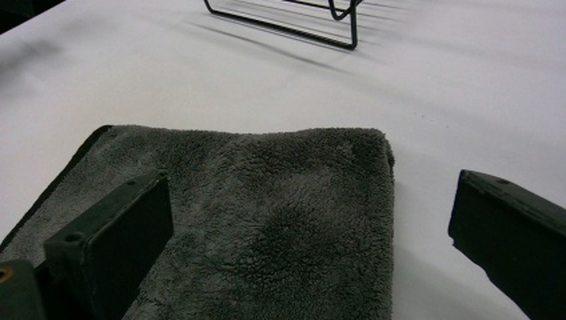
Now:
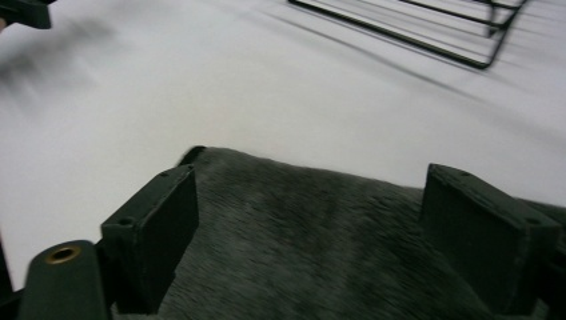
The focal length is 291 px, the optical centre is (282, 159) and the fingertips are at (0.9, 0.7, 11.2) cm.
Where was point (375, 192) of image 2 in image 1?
[236, 140]
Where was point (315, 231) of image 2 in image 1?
[187, 174]
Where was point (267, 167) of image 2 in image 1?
[158, 132]
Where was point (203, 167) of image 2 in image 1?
[109, 139]
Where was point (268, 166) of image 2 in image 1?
[159, 131]
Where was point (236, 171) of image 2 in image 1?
[133, 138]
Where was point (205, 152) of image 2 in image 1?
[113, 128]
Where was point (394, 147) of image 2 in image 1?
[274, 113]
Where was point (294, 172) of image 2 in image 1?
[178, 133]
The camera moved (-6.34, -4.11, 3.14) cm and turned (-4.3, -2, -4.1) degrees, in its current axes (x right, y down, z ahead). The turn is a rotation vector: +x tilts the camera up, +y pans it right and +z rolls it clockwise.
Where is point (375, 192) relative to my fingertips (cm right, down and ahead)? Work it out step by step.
Same point in image 1: (236, 140)
Lens distortion: small
With the camera's turn undone = (236, 140) rotated by (4.3, 2, 4.1) degrees = (248, 115)
Shift in x = 248 - 375 = -127 px
Pixels from centre = 248 - 282 = -34 px
Depth = (focal length × move right - pixels from centre × move ahead) / shift = (291 × (-6.34) - (-34) × 3.14) / (-127) = (-1844.94 - (-106.76)) / (-127) = -1738.18 / (-127) = 13.7 cm
Right of the camera = (x - centre x) × depth / focal length = (375 - 282) × 13.7 / 291 = 4.4 cm
Down from the camera = (y - centre y) × depth / focal length = (192 - 159) × 13.7 / 291 = 1.6 cm
Offset = (right, down, depth) - fingertips = (4.4, 1.6, 13.7) - (0.9, 0.7, 11.2) = (3.5, 0.9, 2.5) cm
Between the fingers? no
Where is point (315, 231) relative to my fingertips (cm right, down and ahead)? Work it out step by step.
Same point in image 1: (187, 174)
Lens distortion: small
With the camera's turn undone = (187, 174) rotated by (4.3, 2, 4.1) degrees = (198, 146)
Shift in x = 198 - 315 = -117 px
Pixels from centre = 198 - 282 = -84 px
Depth = (focal length × move right - pixels from centre × move ahead) / shift = (291 × (-6.34) - (-84) × 3.14) / (-117) = (-1844.94 - (-263.76)) / (-117) = -1581.18 / (-117) = 13.5 cm
Right of the camera = (x - centre x) × depth / focal length = (315 - 282) × 13.5 / 291 = 1.5 cm
Down from the camera = (y - centre y) × depth / focal length = (231 - 159) × 13.5 / 291 = 3.3 cm
Offset = (right, down, depth) - fingertips = (1.5, 3.3, 13.5) - (0.9, 0.7, 11.2) = (0.6, 2.6, 2.3) cm
Between the fingers? no
